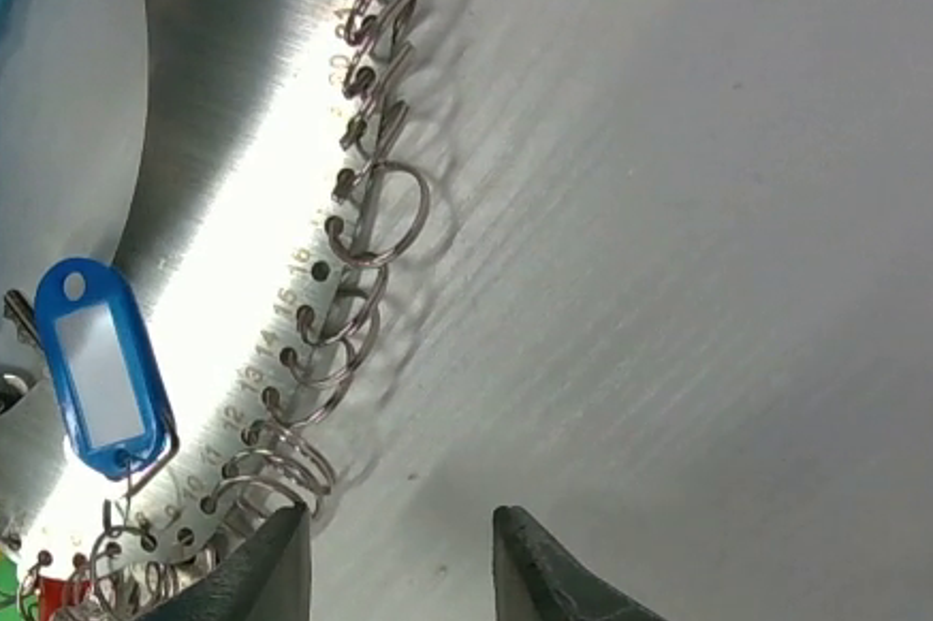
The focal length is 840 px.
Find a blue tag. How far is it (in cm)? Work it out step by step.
Pixel: (92, 329)
Opposite edges: (72, 260), (132, 471)
Span in the image = √((132 − 72)² + (471 − 260)²) = 219 px
Actual span ≈ 4.8 cm
Depth = focal length × actual span / span in the image = 840 × 4.8 / 219 = 18.4 cm
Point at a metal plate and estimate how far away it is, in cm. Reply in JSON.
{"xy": [248, 114], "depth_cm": 17.4}
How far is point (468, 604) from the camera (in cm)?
17.6
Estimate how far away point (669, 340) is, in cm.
15.4
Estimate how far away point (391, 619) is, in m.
0.184
